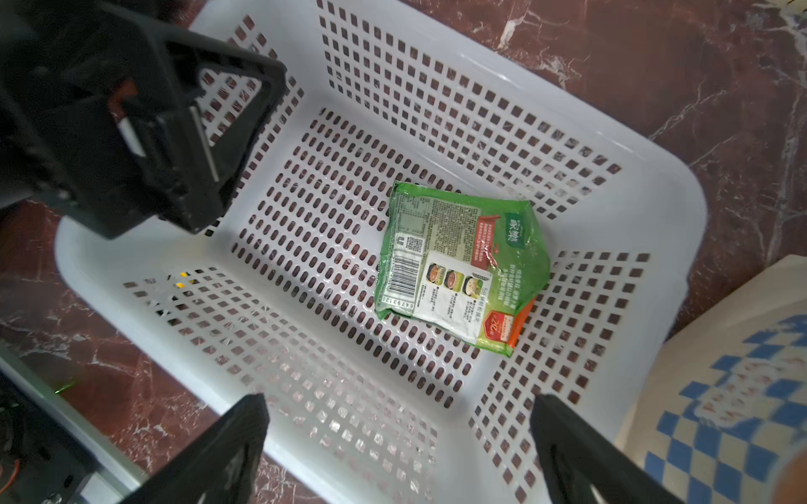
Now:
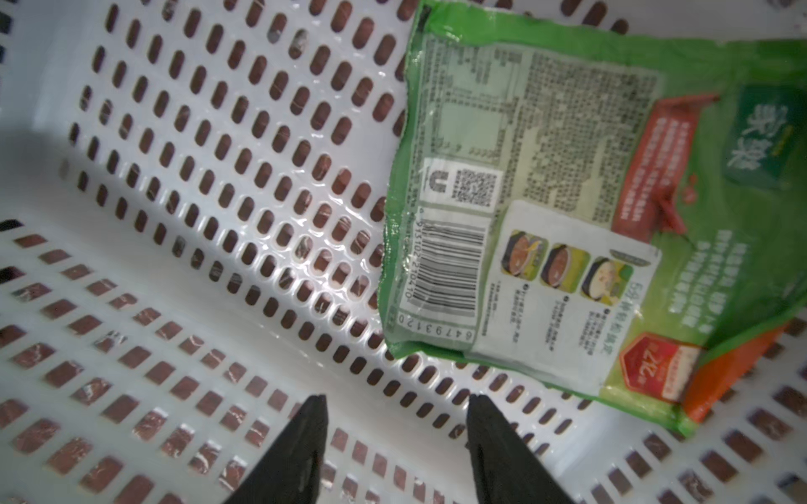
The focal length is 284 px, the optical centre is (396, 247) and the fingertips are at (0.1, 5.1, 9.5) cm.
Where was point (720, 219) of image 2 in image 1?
[509, 260]
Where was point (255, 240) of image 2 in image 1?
[316, 276]
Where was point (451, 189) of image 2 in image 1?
[405, 244]
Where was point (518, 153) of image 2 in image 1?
[431, 233]
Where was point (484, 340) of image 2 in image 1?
[418, 309]
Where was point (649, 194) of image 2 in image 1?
[483, 250]
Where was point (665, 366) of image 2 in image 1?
[500, 325]
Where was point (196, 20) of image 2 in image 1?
[303, 192]
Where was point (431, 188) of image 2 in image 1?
[397, 243]
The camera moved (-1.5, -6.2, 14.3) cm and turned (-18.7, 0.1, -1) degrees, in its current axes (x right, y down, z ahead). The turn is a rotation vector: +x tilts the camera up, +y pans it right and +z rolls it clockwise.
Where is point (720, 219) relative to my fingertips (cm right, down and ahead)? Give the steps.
Match in image 1: (509, 260)
Lens distortion: small
Without the rotation = (509, 260) rotated by (18.7, -0.1, 1) degrees = (513, 167)
Disparity in x = 513 − 720 = -207 px
Pixels from centre = 513 − 396 = 117 px
Depth = (focal length × move right − pixels from centre × move ahead) ÷ disparity = (284 × (-1.5) − 117 × 14.3) ÷ (-207) = (-426 − 1673.1) ÷ (-207) = -2099.1 ÷ (-207) = 10.1 cm
Right of the camera = (x − centre x) × depth ÷ focal length = (720 − 396) × 10.1 ÷ 284 = 11.5 cm
Down from the camera = (y − centre y) × depth ÷ focal length = (219 − 247) × 10.1 ÷ 284 = -1.0 cm
From the fingertips = (right, down, depth) − fingertips = (11.5, -1.0, 10.1) − (0.1, 5.1, 9.5) = (11.4, -6.1, 0.6) cm
Between the fingers? no
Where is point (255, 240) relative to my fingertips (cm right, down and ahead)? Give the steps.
Match in image 1: (316, 276)
Lens distortion: small
Without the rotation = (316, 276) rotated by (18.7, -0.1, 1) degrees = (314, 181)
Disparity in x = 314 − 255 = 59 px
Pixels from centre = 314 − 396 = -82 px
Depth = (focal length × move right − pixels from centre × move ahead) ÷ disparity = (284 × (-1.5) − (-82) × 14.3) ÷ 59 = (-426 − (-1172.6)) ÷ 59 = 746.6 ÷ 59 = 12.7 cm
Right of the camera = (x − centre x) × depth ÷ focal length = (255 − 396) × 12.7 ÷ 284 = -6.3 cm
Down from the camera = (y − centre y) × depth ÷ focal length = (240 − 247) × 12.7 ÷ 284 = -0.3 cm
From the fingertips = (right, down, depth) − fingertips = (-6.3, -0.3, 12.7) − (0.1, 5.1, 9.5) = (-6.4, -5.4, 3.2) cm
Between the fingers? no
